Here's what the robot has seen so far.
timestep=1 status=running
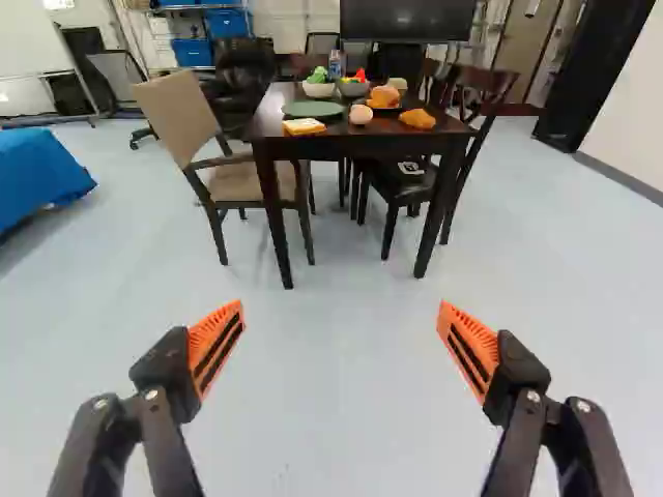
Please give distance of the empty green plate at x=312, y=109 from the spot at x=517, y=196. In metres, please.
1.89m

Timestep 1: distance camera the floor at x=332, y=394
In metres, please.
0.89m

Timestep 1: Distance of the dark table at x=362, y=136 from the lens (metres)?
0.79m

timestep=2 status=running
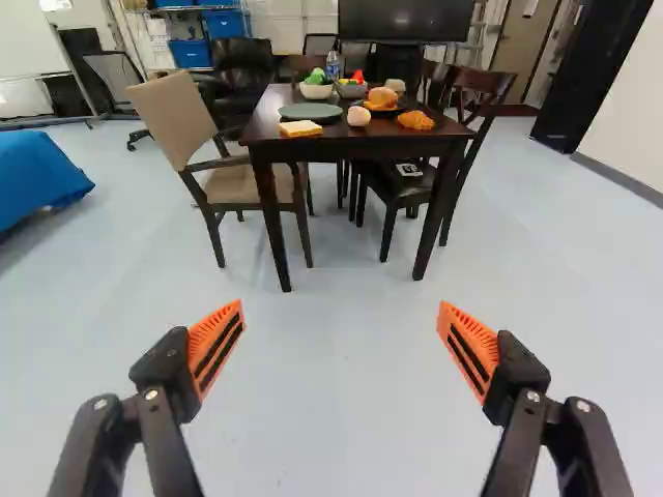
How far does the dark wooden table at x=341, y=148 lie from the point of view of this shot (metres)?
0.80m

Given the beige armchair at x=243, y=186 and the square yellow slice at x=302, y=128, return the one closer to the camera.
the square yellow slice

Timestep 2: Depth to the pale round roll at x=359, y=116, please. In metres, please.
0.81m

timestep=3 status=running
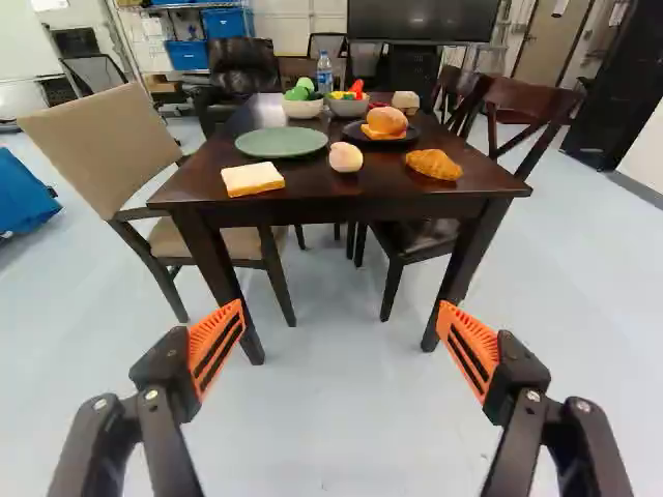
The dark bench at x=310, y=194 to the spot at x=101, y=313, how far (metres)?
1.25m

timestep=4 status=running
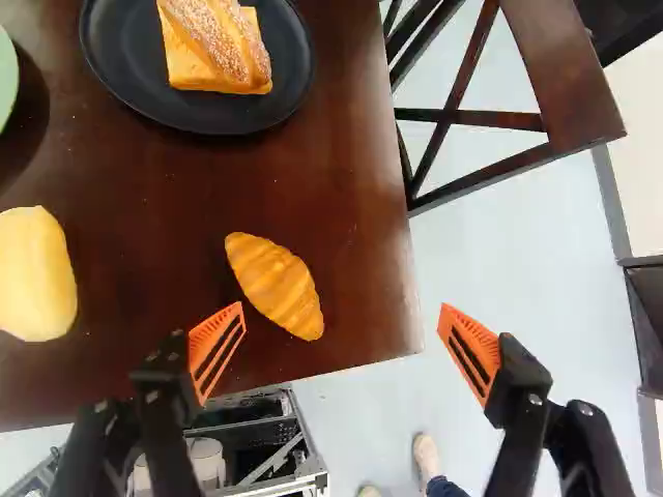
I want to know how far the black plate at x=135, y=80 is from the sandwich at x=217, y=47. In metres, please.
0.11m

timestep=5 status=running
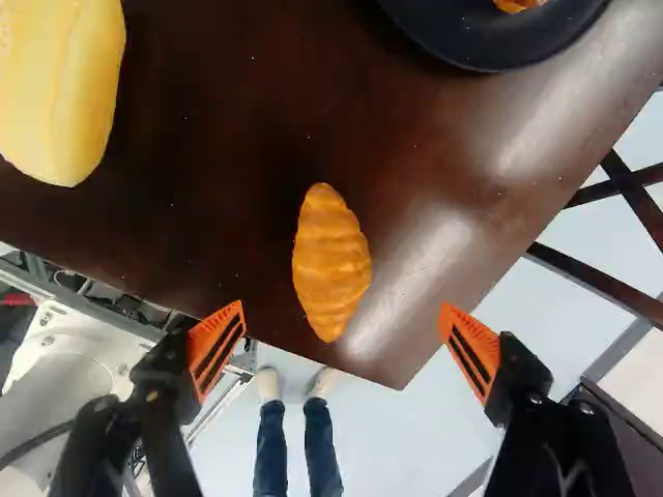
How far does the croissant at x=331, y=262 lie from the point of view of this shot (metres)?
0.19m

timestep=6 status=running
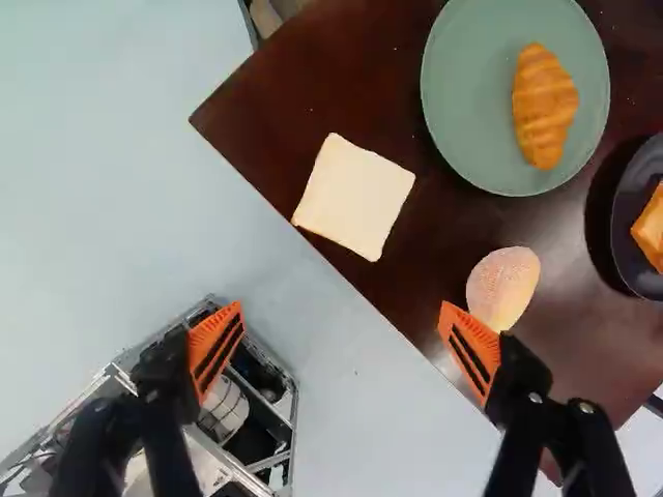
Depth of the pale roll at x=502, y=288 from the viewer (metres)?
0.28m

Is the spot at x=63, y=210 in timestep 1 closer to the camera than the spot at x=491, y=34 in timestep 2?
yep

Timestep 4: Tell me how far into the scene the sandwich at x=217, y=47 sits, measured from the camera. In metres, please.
0.23m

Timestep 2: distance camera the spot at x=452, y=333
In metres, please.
0.16m

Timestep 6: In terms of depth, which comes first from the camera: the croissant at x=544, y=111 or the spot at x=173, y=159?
the croissant at x=544, y=111

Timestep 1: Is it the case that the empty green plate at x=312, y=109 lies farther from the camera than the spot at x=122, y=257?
nope

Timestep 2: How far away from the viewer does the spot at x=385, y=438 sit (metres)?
0.80m

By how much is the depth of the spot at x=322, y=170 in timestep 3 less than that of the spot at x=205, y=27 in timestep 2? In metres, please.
2.80m

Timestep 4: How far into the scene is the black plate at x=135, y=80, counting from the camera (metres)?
0.26m

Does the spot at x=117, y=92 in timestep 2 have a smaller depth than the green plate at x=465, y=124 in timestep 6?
nope

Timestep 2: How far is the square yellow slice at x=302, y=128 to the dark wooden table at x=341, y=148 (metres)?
0.14m

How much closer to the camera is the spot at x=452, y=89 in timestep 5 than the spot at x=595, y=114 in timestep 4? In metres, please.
0.14m

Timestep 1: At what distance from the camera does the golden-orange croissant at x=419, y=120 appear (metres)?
0.83m

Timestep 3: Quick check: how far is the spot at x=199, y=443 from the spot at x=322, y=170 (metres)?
0.90m

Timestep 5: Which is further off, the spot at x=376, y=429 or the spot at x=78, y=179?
the spot at x=376, y=429

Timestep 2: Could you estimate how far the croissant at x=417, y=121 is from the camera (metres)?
0.83m

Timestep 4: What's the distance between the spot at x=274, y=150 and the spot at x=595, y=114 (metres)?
0.45m

